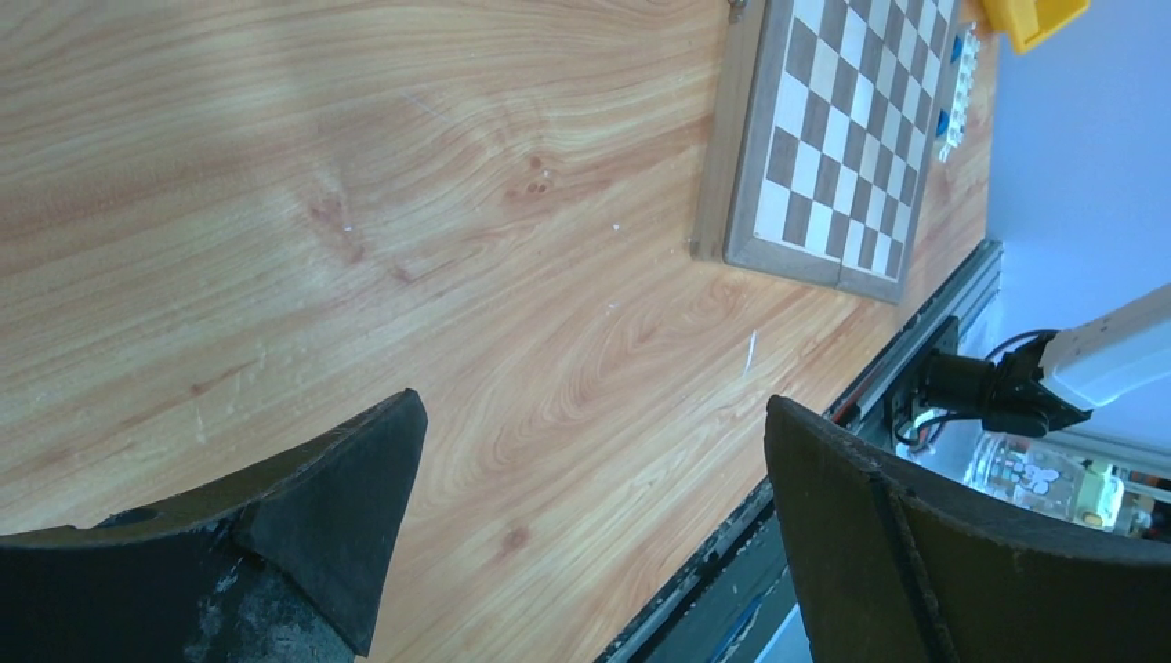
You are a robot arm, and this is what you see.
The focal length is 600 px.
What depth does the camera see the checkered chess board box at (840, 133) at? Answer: 39.4 centimeters.
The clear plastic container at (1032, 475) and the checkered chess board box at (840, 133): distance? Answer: 77.5 centimeters.
